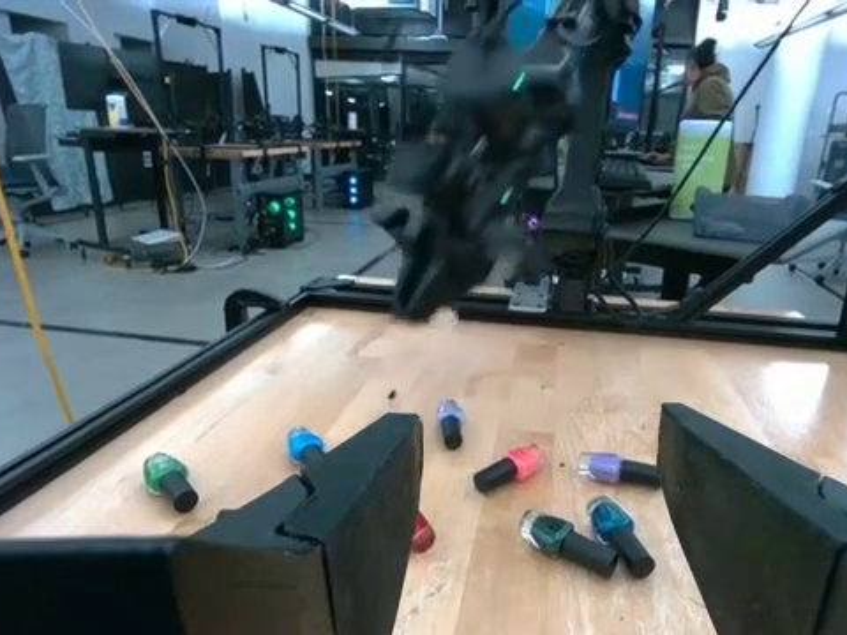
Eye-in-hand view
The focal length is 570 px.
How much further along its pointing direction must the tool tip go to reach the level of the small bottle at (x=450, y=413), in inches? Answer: 13.0 inches.
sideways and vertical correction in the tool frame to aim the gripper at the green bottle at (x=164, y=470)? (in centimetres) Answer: 22.8 centimetres left, then 17.0 centimetres down.
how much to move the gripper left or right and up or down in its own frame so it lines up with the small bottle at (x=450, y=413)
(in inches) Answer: 1.6 inches left, then 7.1 inches down.
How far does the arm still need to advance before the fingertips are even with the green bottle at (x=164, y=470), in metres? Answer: 0.231 metres.
